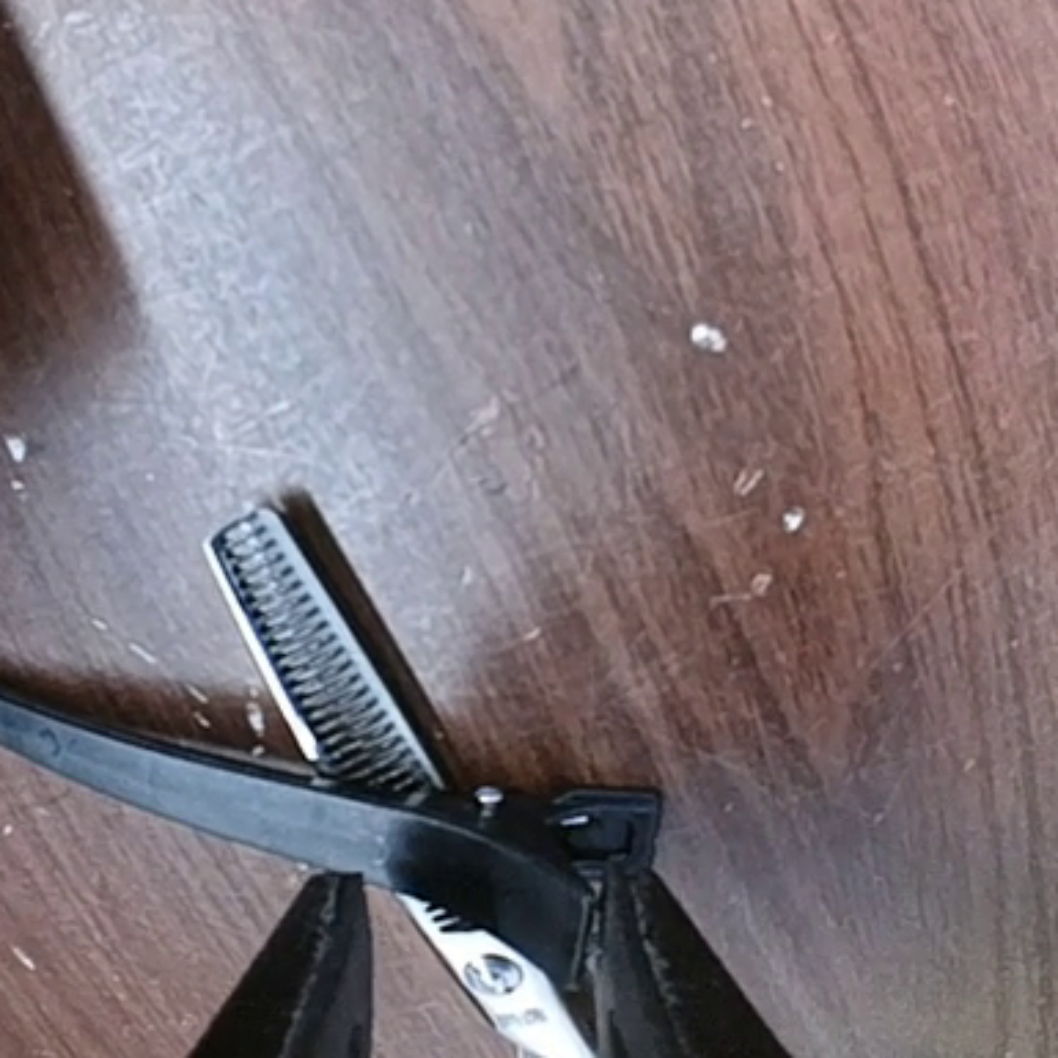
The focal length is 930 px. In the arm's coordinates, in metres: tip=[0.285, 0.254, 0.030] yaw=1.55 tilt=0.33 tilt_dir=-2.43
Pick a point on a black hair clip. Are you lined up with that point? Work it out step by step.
Black hair clip: at (207, 765)
Spot straight below the gripper: (496, 877)
Error right in the image ≈ -0.039 m
Error up in the image ≈ 0.006 m
Image right, in the arm's axes = (cos(yaw), sin(yaw)) = (cos(1.55), sin(1.55)) = (0.021, 1.000)
Image up, in the arm's axes = (-sin(yaw), cos(yaw)) = (-1.000, 0.021)
Move = error right × image right + error up × image up = -0.039 × (0.021, 1.000) + 0.006 × (-1.000, 0.021) = (-0.007, -0.039) m
New position = tip + move = (0.285, 0.254) + (-0.007, -0.039) = (0.278, 0.215) m
Length of the move = √((-0.007)² + (-0.039)²) = 0.040 m
Lined up (within 0.02 m)? 0.040 ≥ 0.02, so no
